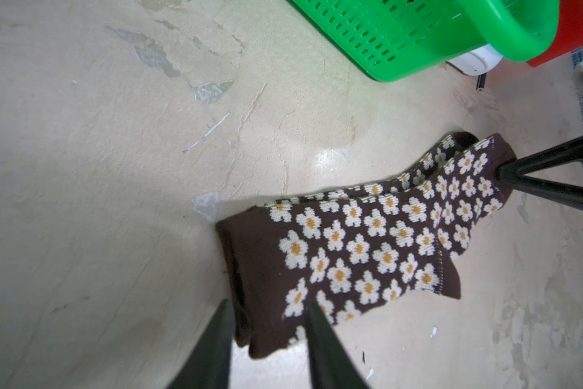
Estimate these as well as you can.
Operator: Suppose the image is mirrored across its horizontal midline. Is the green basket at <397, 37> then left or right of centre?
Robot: right
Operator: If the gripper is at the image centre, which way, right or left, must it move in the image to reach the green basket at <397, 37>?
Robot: right
